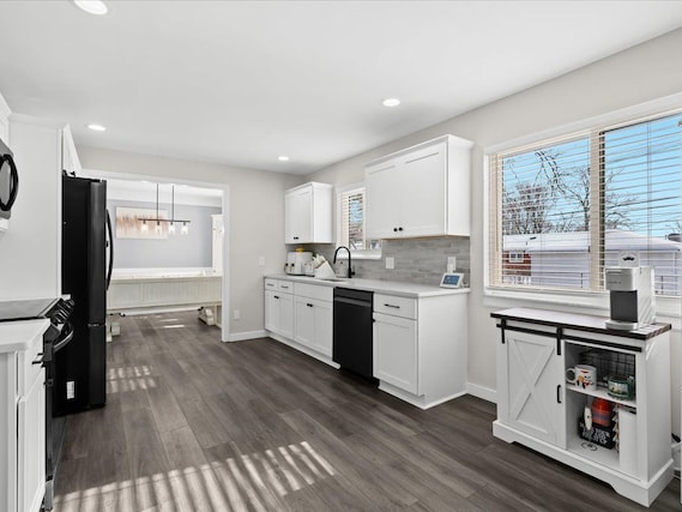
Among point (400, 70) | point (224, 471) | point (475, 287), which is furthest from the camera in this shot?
point (475, 287)

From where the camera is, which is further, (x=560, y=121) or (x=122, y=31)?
(x=560, y=121)

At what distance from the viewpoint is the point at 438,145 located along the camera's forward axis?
313 centimetres

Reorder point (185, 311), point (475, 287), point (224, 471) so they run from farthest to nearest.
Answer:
point (185, 311) > point (475, 287) > point (224, 471)

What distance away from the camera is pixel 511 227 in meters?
3.04

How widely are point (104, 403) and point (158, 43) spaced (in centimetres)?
270

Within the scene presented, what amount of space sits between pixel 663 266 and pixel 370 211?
2.37 metres

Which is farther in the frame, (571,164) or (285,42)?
(571,164)

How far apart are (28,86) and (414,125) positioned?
3187mm

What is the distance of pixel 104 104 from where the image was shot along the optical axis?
3.12m

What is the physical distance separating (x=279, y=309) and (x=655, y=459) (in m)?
4.00

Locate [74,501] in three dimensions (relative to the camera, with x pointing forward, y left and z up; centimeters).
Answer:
(182, 131, -121)

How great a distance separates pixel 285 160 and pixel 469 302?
3.02 metres

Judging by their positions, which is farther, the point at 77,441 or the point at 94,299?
the point at 94,299

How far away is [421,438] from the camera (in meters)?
2.44

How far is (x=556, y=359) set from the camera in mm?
2148

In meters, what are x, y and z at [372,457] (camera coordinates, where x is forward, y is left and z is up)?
(2.22, -0.19, -1.22)

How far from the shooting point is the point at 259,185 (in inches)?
215

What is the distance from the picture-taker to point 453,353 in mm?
3136

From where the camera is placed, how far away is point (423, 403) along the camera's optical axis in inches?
115

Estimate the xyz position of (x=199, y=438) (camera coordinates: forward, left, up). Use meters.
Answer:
(2.47, 0.95, -1.22)

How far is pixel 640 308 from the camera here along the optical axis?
1.97m

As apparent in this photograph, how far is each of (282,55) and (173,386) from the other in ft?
9.66
